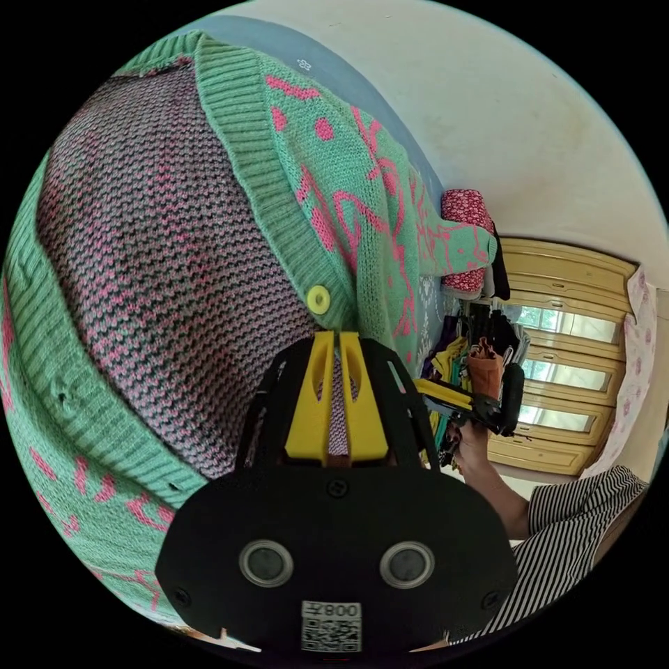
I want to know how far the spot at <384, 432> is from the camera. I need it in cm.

Its depth is about 6.8 cm.

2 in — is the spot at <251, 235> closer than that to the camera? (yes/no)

No.

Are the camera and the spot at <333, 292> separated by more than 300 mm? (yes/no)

No.

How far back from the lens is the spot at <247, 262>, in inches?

That's 4.1 in.

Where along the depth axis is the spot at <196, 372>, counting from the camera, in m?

It's roughly 0.084 m from the lens.

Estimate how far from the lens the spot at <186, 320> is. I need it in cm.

7.9 cm.

